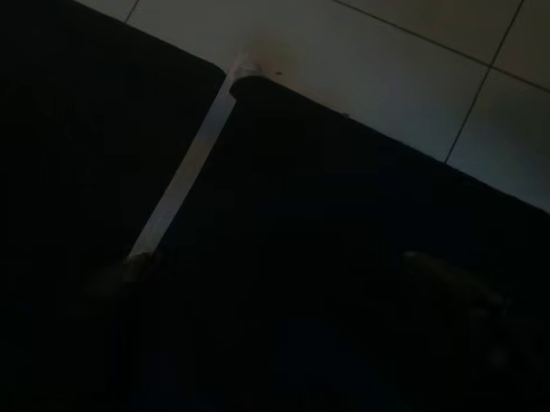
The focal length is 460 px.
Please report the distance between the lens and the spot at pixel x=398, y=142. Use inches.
About 27.8 in
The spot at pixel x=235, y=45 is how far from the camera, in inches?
About 29.1 in
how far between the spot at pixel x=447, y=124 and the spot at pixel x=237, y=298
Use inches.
About 16.2 in
